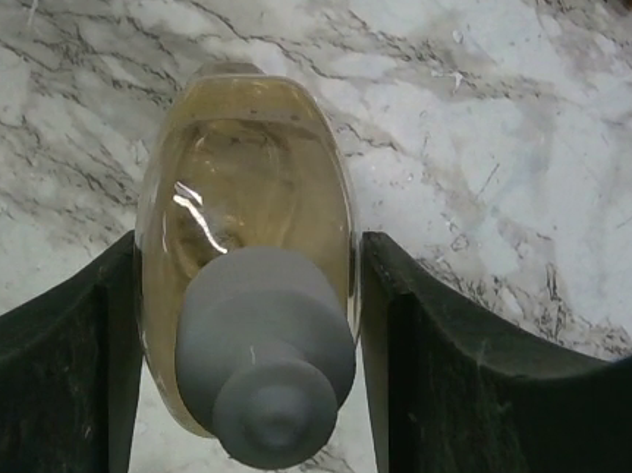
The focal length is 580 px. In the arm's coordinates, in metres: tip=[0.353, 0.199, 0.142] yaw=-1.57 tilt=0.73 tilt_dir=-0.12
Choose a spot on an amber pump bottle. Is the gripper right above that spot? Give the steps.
Amber pump bottle: pixel (245, 229)
Where the gripper would land: (256, 240)
Offset right in the picture ≈ -0.003 m
Offset up in the picture ≈ 0.006 m
Picture right, in the arm's axes = (cos(yaw), sin(yaw)) = (cos(-1.57), sin(-1.57)) = (0.001, -1.000)
Picture up, in the arm's axes = (-sin(yaw), cos(yaw)) = (1.000, 0.001)
Move = offset right · picture right + offset up · picture up = -0.003 · (0.001, -1.000) + 0.006 · (1.000, 0.001) = (0.006, 0.003) m
Target = tip + move = (0.353, 0.199) + (0.006, 0.003) = (0.359, 0.202) m
Distance to move = √(0.006² + 0.003²) = 0.007 m
Lined up (within 0.02 m)? 0.007 < 0.02, so yes
